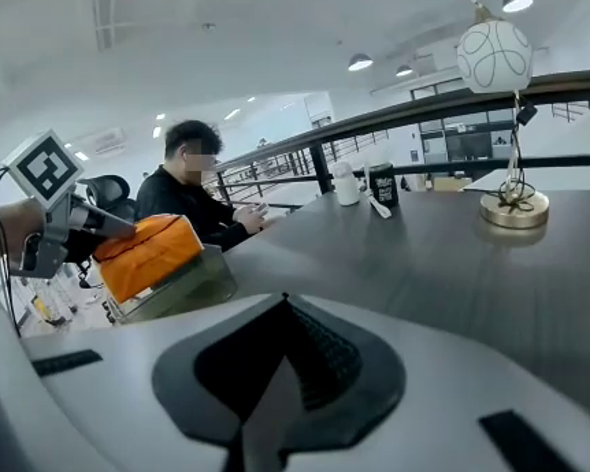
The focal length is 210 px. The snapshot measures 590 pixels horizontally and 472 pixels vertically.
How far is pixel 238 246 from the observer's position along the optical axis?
0.612 meters

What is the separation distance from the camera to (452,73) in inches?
143.67

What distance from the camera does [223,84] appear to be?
113.30 inches

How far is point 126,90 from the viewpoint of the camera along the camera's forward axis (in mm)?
2043

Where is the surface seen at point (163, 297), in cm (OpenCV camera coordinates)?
(-21.1, 10.7, 30.6)

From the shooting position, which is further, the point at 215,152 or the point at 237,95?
the point at 237,95

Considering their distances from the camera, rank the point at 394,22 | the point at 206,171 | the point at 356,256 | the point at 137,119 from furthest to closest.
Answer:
the point at 394,22 > the point at 137,119 > the point at 206,171 > the point at 356,256

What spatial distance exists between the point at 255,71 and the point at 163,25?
5.964ft

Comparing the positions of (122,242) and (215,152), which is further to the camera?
(215,152)

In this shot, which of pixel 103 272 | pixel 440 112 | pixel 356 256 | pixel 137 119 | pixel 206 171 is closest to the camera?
pixel 103 272

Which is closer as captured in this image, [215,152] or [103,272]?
[103,272]

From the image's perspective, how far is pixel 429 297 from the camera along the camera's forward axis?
0.260 meters

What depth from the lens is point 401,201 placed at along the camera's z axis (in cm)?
54.4

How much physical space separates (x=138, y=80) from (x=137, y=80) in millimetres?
22

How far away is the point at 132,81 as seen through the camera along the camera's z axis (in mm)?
2023

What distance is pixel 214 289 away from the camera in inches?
14.69

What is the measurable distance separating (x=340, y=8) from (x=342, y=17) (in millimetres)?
271

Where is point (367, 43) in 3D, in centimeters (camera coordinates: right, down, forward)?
(182.2, -454.2, 351.0)

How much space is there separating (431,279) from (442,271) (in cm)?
2.6

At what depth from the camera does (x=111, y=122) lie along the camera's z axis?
2.106 m

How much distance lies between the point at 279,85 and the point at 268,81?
28.1 cm

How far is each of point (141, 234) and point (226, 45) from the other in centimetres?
402.6

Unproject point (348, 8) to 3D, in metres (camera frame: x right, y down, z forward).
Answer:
(1.061, -4.161, 2.394)
